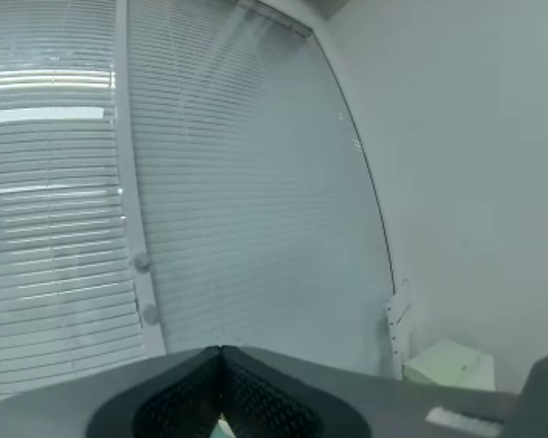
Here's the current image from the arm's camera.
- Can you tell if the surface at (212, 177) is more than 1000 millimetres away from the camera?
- no
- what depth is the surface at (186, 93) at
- 607 millimetres
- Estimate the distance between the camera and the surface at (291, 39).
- 1062 millimetres
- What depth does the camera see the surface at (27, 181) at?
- 316 millimetres
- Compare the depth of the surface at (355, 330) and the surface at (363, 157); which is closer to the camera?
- the surface at (355, 330)
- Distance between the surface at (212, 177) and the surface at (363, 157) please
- 837 millimetres
